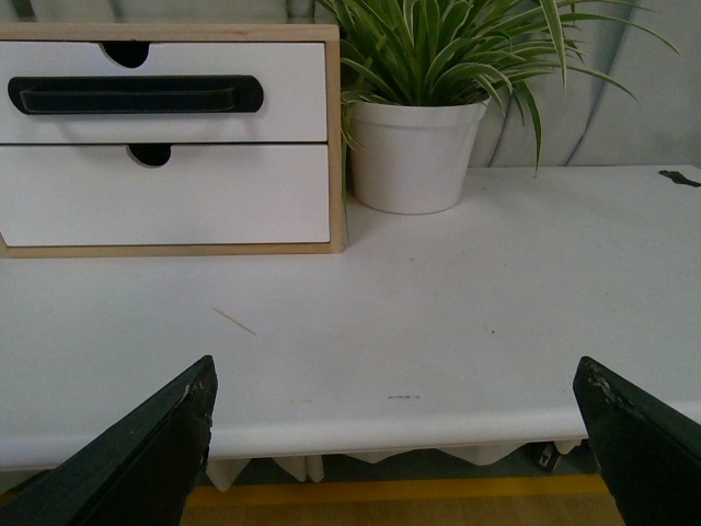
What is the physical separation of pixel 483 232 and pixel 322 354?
0.28 meters

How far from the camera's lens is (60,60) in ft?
1.15

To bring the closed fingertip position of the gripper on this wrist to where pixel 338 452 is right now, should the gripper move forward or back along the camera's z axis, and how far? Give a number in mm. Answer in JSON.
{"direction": "forward", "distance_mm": 181}

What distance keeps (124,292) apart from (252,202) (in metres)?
0.15

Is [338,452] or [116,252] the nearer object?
[338,452]

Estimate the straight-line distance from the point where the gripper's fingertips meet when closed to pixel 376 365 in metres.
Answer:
0.23

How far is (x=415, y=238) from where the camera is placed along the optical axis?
504mm

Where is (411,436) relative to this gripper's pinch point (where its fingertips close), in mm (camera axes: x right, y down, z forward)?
(31, 86, 180)

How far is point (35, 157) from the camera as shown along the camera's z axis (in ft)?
1.29

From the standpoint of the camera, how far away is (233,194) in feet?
1.38

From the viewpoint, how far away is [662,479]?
0.08 meters

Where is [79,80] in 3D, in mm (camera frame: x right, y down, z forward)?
(-219, -151, 348)

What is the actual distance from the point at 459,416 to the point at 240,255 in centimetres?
28.0

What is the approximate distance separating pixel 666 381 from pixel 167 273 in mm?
434

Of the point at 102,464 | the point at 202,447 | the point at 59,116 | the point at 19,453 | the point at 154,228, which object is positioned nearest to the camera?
the point at 102,464

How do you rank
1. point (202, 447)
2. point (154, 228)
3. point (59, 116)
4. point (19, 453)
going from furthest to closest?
point (154, 228)
point (59, 116)
point (19, 453)
point (202, 447)

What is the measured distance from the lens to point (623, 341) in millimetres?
350

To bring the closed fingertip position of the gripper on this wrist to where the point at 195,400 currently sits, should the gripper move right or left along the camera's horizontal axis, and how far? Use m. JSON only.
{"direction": "left", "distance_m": 0.039}

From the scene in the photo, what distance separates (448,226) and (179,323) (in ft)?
1.07

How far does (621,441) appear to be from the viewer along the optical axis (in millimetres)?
84

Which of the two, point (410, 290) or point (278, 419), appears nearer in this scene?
point (278, 419)

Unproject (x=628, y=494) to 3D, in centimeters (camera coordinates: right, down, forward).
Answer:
(5.4, 4.4, 8.4)

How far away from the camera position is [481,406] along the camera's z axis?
0.29 meters

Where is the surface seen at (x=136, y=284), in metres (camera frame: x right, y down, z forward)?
(-0.206, 0.015, 0.416)

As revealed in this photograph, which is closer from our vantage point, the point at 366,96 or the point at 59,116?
the point at 59,116

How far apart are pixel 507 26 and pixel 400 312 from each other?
350mm

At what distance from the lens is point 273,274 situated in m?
0.43
